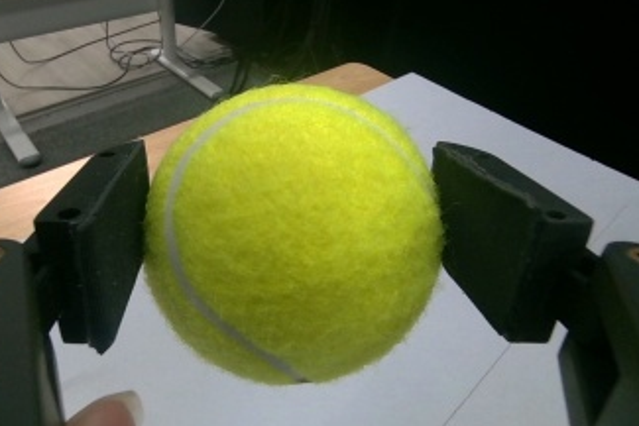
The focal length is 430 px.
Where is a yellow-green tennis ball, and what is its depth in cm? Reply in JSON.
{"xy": [293, 232], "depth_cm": 8.4}
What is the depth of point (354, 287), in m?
0.085
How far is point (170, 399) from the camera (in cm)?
25.6
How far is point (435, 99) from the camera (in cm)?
56.5
